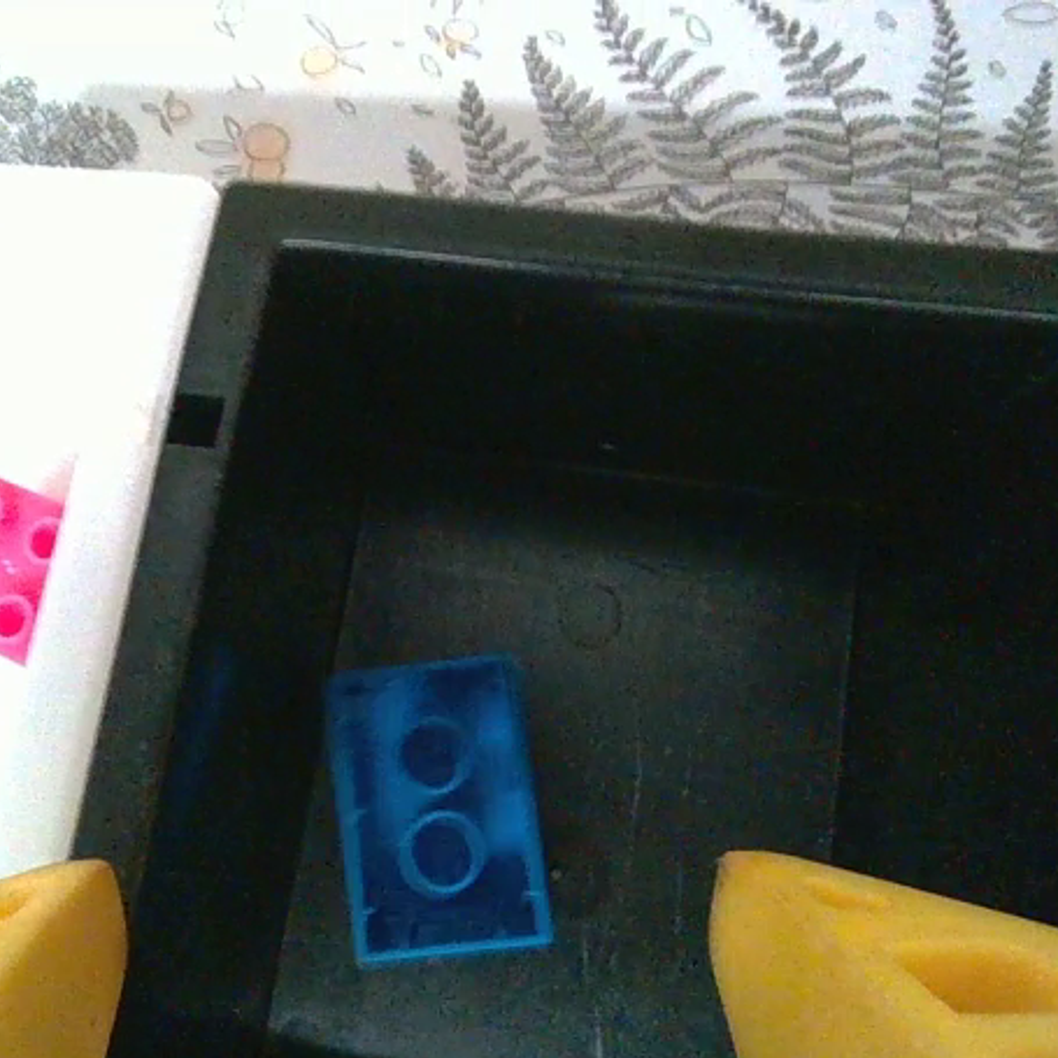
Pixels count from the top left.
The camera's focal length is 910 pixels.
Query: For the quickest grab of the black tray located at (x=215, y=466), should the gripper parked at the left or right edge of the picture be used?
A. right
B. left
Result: B
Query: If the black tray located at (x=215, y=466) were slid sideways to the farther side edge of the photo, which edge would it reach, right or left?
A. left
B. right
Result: B
